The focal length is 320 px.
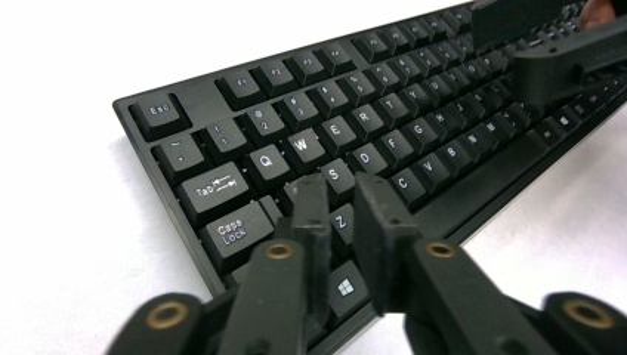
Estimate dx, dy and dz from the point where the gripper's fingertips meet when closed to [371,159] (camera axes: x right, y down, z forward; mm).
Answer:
(17, -16, 35)

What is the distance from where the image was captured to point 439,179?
155 millimetres

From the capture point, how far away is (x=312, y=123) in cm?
15.1

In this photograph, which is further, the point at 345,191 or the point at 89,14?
the point at 89,14

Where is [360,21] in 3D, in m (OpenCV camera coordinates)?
(0.034, -0.113, 0.232)

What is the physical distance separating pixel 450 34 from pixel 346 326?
0.201 m

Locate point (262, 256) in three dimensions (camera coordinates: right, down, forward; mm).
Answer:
(-11, 17, 67)

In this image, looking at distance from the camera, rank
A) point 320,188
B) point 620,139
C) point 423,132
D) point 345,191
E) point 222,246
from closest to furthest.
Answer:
point 320,188, point 222,246, point 345,191, point 423,132, point 620,139

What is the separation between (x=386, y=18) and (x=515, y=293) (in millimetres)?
203

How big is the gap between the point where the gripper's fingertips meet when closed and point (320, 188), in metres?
0.023

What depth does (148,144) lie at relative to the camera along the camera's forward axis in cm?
12.7

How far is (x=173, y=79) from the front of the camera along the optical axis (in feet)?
0.545

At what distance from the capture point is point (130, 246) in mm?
124

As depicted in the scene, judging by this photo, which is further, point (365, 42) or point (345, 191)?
point (365, 42)

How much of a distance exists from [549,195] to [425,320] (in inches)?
7.21

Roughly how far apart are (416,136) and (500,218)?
71 mm

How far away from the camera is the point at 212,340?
61 millimetres

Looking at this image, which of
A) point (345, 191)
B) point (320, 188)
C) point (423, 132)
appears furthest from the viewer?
point (423, 132)

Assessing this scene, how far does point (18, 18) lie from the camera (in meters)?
0.159

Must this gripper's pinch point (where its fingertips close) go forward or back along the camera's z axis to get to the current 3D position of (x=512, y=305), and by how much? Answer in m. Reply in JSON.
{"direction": "back", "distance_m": 0.062}

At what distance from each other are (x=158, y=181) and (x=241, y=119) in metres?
0.044

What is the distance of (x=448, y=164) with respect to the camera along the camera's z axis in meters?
0.164

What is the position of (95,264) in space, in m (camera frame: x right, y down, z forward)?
(-0.081, 0.032, 0.118)

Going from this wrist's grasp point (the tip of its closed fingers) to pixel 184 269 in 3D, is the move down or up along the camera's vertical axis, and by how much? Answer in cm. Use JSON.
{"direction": "down", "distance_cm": 2.9}

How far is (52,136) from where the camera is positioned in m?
0.135

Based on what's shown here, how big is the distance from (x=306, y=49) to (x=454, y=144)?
0.093m
